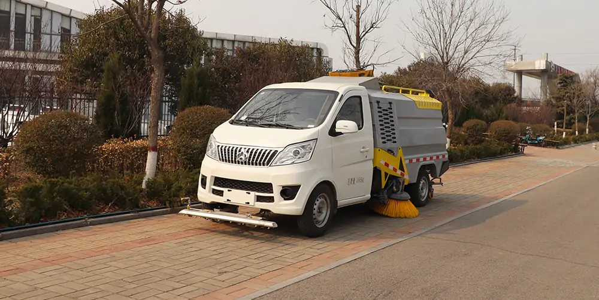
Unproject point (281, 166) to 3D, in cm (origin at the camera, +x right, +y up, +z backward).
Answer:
(-25, -23, -778)

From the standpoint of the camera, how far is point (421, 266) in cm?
703

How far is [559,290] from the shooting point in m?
6.19

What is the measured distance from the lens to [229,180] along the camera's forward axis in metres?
8.12

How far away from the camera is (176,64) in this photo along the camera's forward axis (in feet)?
76.7

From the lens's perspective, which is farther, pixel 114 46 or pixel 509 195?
pixel 114 46

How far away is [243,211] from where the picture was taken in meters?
9.97

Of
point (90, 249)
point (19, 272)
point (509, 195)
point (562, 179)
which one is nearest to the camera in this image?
point (19, 272)

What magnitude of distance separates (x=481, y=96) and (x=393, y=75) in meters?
11.8

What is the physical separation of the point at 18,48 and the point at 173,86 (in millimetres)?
7103

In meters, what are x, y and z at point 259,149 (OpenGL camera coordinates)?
(-0.56, 0.01, -7.91)

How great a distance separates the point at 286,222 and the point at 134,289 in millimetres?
4005

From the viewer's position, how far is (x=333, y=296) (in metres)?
5.71

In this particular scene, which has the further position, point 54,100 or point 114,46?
point 114,46

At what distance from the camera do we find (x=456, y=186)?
1572cm

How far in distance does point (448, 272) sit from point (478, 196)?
759 centimetres

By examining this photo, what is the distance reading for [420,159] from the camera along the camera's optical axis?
11.6m

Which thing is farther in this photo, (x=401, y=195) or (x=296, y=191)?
(x=401, y=195)

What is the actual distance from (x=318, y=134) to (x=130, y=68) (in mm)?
14453

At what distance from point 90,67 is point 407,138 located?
14663mm

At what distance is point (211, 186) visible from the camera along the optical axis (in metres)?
8.23

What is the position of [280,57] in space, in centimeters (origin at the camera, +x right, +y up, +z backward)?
(-88, 431, -2625)

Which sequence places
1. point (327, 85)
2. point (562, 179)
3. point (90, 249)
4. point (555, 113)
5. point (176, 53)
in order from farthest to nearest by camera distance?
point (555, 113) → point (176, 53) → point (562, 179) → point (327, 85) → point (90, 249)
